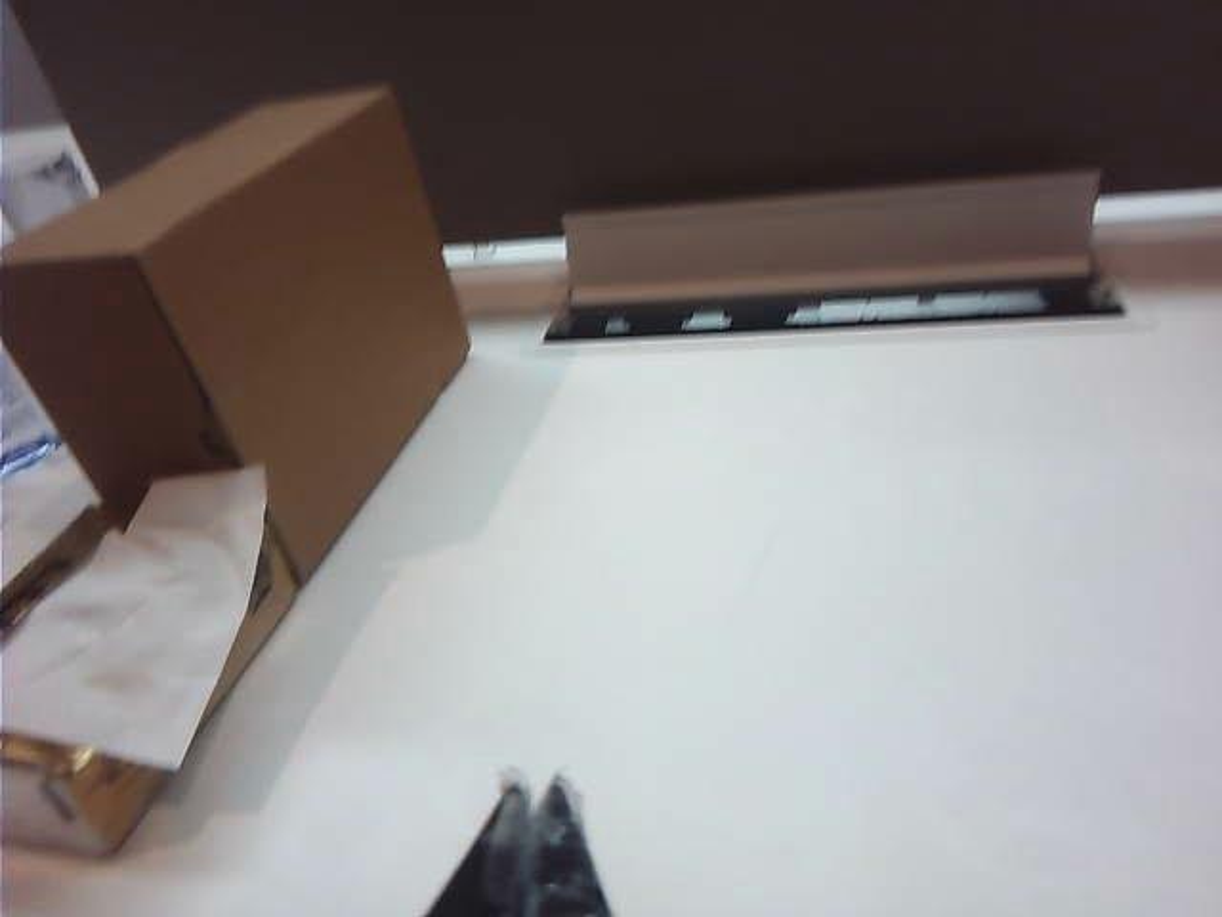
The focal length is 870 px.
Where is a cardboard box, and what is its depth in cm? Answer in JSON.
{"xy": [249, 306], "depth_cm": 39.2}
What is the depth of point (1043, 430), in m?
0.45
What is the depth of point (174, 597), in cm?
34.8
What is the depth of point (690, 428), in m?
0.50
